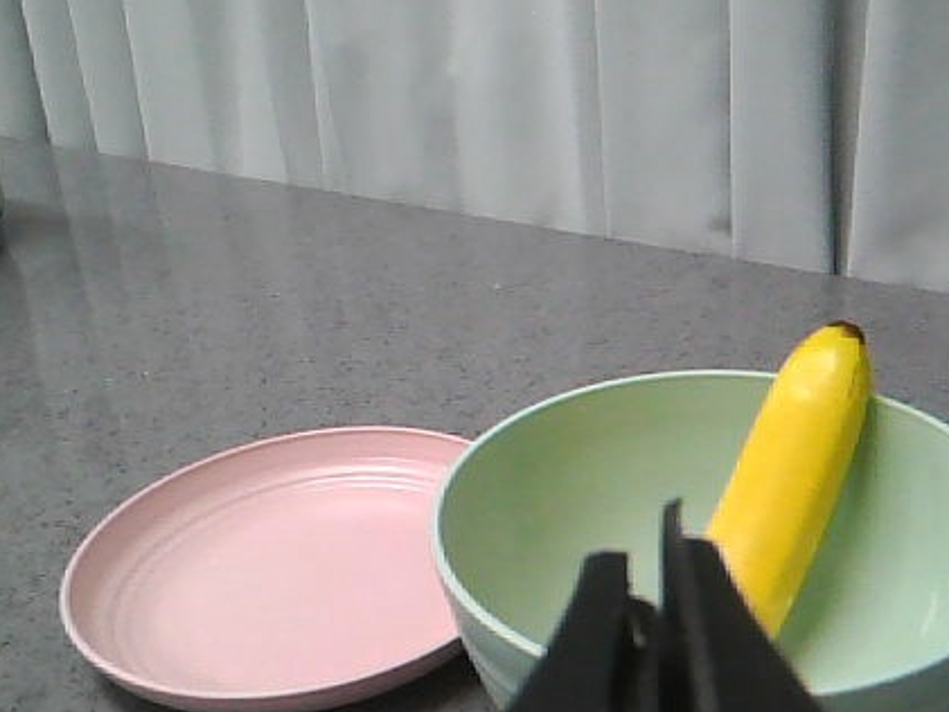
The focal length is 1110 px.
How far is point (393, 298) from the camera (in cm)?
81.8
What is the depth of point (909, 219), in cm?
81.6
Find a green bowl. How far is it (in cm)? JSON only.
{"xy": [893, 636], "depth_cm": 41.8}
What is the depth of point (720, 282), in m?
0.839
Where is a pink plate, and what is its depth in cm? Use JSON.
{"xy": [262, 584], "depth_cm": 48.7}
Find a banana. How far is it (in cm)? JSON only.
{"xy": [778, 501], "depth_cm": 41.0}
